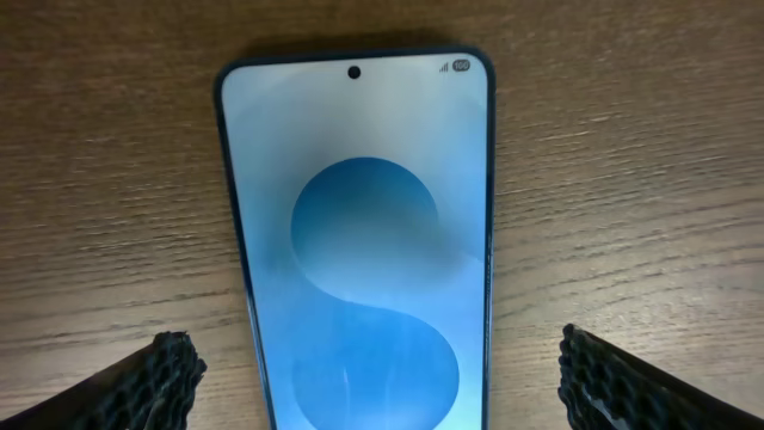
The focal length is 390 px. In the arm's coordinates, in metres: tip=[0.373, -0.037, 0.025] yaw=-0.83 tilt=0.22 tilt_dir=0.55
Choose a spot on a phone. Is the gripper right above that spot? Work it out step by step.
Phone: at (356, 130)
Spot straight below the gripper: (376, 303)
Gap right in the image ≈ -0.006 m
Gap up in the image ≈ 0.053 m
Image right, in the arm's axes = (cos(yaw), sin(yaw)) = (cos(-0.83), sin(-0.83)) = (0.675, -0.738)
Image up, in the arm's axes = (-sin(yaw), cos(yaw)) = (0.738, 0.675)
Move = gap right × image right + gap up × image up = -0.006 × (0.675, -0.738) + 0.053 × (0.738, 0.675) = (0.035, 0.040) m
Goal = tip + move = (0.373, -0.037) + (0.035, 0.040) = (0.408, 0.003) m
Distance to move = √(0.035² + 0.040²) = 0.053 m
Lined up (within 0.02 m)? 0.053 ≥ 0.02, so no
